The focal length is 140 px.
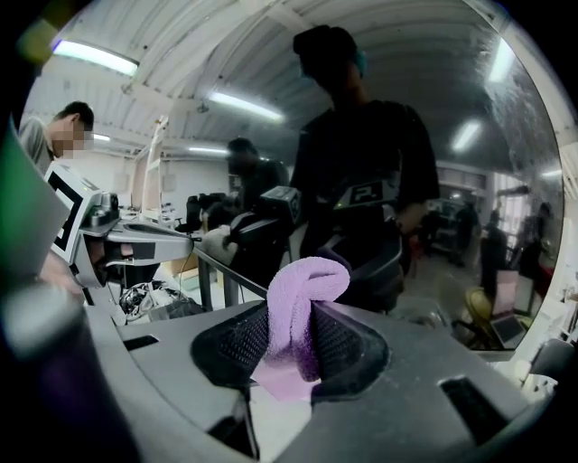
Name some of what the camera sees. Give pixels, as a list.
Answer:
- cloth (303, 290)
- screen (379, 137)

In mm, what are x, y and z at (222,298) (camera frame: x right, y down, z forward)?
(-414, 411, 715)

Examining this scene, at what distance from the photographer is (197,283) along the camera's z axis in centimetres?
79.0

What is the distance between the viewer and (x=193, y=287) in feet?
2.42

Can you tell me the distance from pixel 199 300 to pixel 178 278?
0.34 metres

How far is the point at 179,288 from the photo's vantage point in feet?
2.32

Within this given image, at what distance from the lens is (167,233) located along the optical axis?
0.491 ft

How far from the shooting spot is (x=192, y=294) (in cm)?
66.6

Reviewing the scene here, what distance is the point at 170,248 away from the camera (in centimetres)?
14.0

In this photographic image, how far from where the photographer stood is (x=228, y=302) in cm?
43.8

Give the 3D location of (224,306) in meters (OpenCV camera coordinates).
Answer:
(-0.373, 0.420, 0.653)

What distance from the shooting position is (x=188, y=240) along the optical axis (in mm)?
158
